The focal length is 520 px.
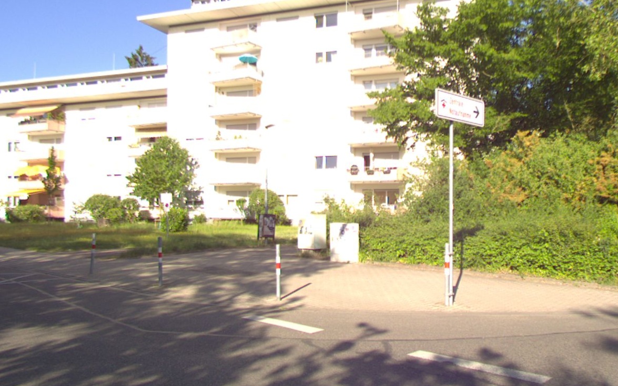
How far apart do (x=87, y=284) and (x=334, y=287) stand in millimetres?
6012

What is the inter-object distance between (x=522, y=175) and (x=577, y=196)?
9.38 ft

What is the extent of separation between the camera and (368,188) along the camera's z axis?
38509 millimetres

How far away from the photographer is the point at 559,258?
419 inches

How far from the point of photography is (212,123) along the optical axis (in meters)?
44.5

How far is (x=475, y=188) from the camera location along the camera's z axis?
1475 centimetres

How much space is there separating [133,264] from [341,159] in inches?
1010

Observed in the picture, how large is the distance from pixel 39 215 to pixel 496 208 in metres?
50.7

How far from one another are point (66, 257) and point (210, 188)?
78.6 feet

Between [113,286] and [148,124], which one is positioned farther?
[148,124]

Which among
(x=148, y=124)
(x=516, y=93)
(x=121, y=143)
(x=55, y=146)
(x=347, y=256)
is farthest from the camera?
(x=55, y=146)

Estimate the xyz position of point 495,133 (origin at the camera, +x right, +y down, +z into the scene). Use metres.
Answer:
(7.02, -2.17, 19.17)

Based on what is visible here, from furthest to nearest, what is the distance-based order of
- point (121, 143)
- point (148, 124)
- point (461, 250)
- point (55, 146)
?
point (55, 146) → point (121, 143) → point (148, 124) → point (461, 250)

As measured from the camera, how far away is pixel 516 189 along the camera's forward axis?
17551 mm

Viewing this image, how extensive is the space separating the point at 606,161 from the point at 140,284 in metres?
13.1

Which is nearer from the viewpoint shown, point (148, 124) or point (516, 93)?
point (516, 93)

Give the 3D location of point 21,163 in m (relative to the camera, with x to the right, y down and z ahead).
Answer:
(-28.44, -2.80, 55.68)

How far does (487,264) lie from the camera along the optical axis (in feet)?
39.5

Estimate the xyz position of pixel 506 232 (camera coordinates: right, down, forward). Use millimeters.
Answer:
(4765, 918, 12245)

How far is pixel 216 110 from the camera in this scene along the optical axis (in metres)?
45.9

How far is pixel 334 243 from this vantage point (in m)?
14.5

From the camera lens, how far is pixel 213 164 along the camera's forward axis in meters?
45.7

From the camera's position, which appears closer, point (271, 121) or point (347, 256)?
point (347, 256)
